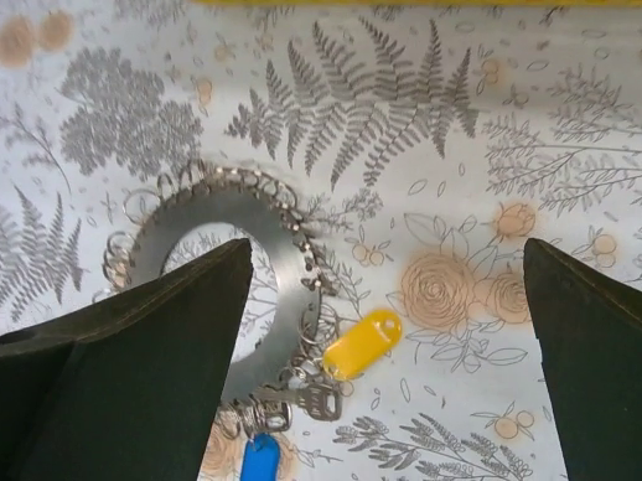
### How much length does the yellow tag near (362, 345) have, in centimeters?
5 centimeters

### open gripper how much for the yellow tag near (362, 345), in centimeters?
2 centimeters

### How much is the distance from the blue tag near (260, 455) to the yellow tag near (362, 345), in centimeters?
9 centimeters

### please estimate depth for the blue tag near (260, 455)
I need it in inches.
11 inches

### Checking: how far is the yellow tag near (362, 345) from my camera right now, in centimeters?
27 centimeters

